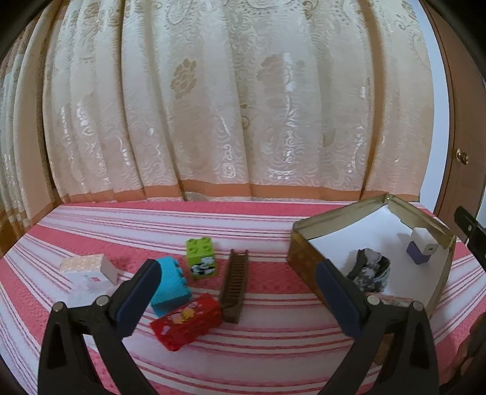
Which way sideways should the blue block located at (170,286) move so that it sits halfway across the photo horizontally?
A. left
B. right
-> B
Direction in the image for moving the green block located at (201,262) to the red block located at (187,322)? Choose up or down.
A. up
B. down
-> B
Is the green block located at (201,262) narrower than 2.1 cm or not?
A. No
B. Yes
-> A
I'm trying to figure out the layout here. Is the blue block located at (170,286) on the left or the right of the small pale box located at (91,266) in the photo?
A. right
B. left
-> A
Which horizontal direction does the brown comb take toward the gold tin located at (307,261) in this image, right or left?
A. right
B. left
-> A
